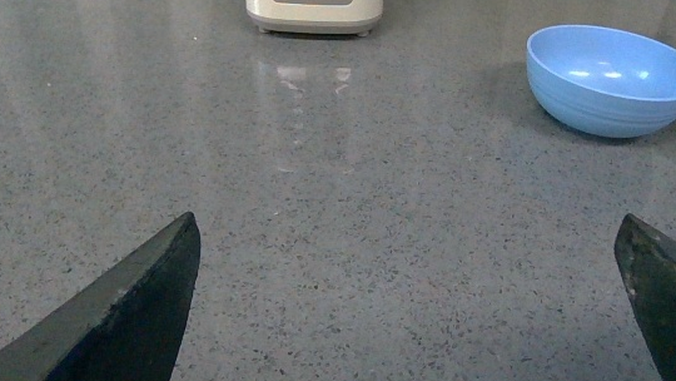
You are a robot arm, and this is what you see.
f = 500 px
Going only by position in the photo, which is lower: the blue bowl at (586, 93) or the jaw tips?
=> the jaw tips
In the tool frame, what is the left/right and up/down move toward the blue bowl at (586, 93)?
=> right by 15.7 cm and down by 8.9 cm
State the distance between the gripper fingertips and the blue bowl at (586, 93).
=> about 30.3 cm
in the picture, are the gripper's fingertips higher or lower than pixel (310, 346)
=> higher
